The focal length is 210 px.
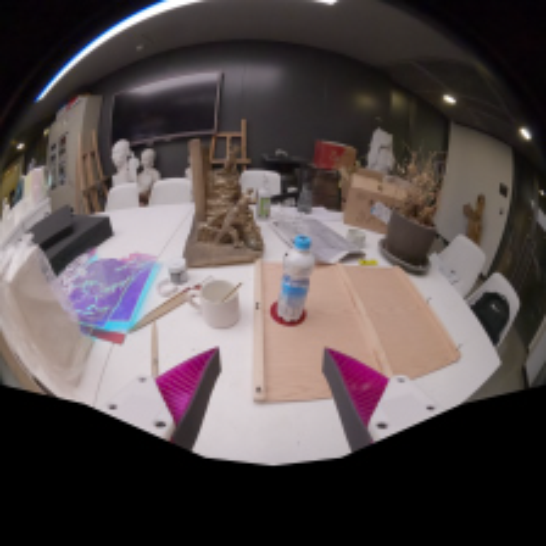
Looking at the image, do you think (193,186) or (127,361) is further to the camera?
(193,186)

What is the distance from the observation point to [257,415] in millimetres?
310

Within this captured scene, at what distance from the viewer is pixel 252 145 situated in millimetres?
2214

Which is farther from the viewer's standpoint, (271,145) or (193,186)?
(271,145)

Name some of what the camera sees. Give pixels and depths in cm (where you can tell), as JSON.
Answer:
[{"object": "rough wooden model", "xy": [225, 215], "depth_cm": 72.8}, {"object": "small grey cup", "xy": [220, 303]}, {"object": "flat tan board", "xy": [366, 330], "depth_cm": 47.9}, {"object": "bottle", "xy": [296, 281], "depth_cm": 42.6}]

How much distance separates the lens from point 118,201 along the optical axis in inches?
58.44

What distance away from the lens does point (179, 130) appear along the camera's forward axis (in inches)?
74.20

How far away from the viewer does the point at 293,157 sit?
7.213 feet

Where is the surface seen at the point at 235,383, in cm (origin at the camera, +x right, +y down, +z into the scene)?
(-7.4, 21.2, 35.9)

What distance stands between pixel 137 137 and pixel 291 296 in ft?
9.08

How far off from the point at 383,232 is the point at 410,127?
10.175 feet

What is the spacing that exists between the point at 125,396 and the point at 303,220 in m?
1.03

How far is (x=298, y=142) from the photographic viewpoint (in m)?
2.25

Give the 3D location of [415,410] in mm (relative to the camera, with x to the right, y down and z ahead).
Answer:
(62, 61, 61)

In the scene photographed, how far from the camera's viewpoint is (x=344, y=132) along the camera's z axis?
7.276 feet

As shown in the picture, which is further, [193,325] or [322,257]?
[322,257]

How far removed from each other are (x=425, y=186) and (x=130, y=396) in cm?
104.2

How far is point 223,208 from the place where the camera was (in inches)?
28.84
